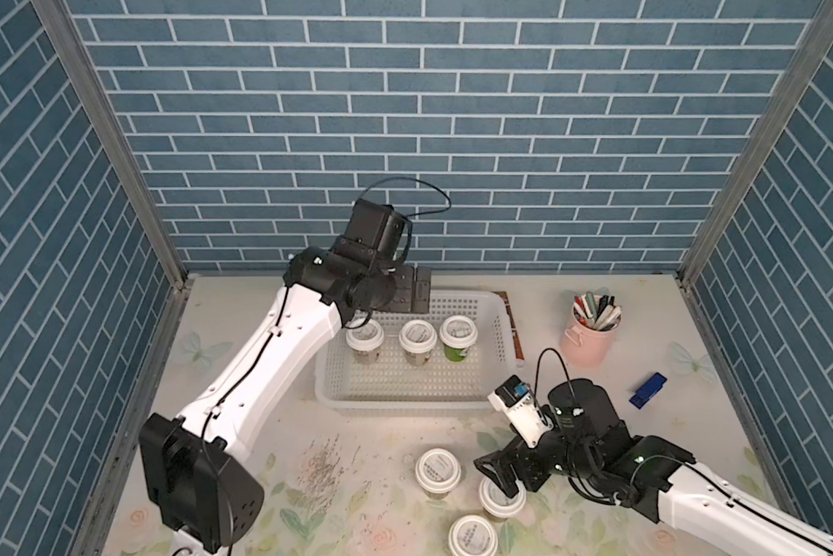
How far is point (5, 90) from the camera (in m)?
0.74
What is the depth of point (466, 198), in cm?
109.7
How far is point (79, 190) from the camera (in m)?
0.91
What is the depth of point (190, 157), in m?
1.03
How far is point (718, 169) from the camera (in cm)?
106.5
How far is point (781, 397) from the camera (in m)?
0.97
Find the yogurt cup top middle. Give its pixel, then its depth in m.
(436, 472), 0.863 m
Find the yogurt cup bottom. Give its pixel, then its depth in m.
(473, 539), 0.793 m
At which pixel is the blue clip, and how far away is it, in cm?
(656, 381), 103.5 cm
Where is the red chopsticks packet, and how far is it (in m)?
(518, 344), 1.097 m
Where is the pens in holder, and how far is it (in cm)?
(599, 311), 103.9 cm
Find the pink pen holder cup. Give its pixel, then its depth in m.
(586, 343), 1.014 m
